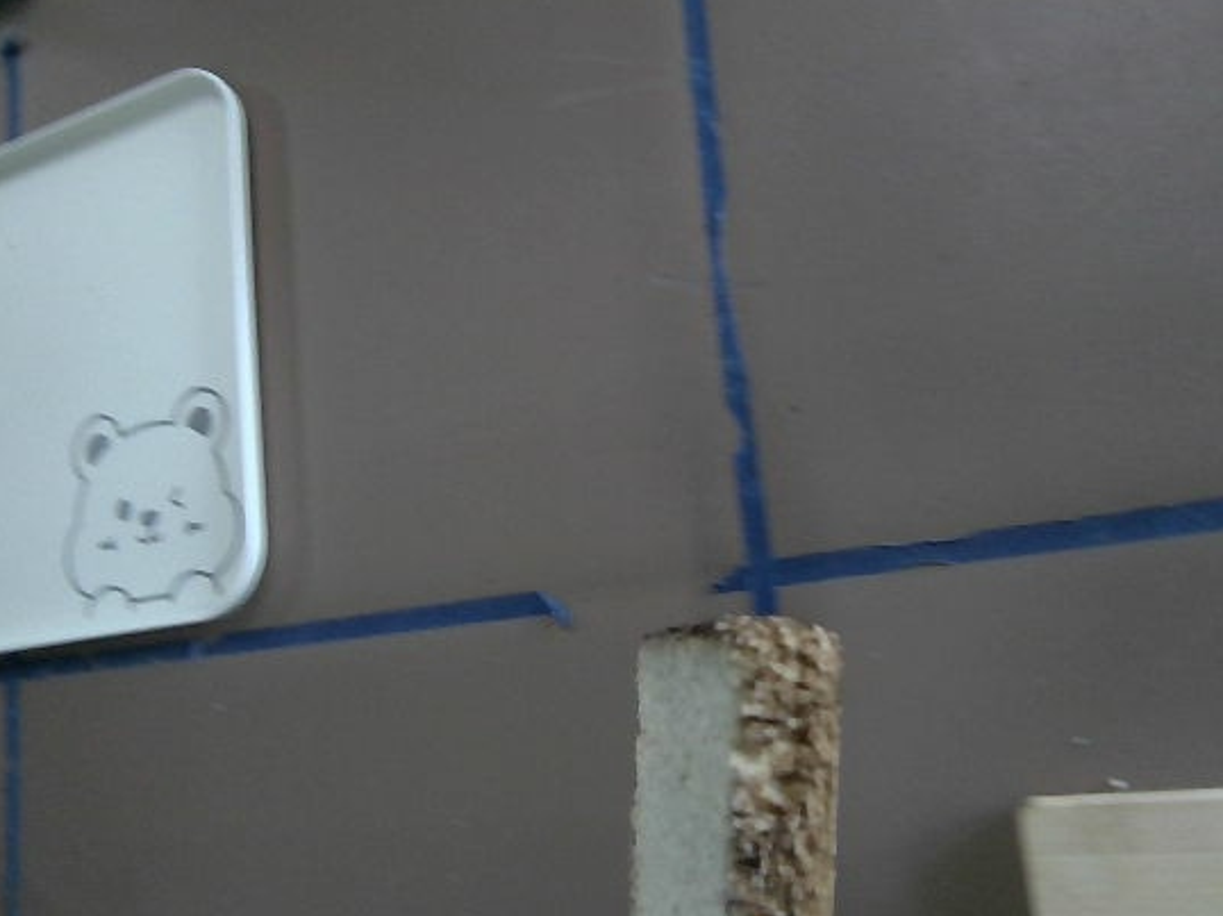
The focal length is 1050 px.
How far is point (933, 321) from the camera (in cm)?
36.7
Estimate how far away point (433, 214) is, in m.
0.460
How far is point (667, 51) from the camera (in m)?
0.425
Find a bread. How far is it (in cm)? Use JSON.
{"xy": [733, 873], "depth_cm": 14.7}
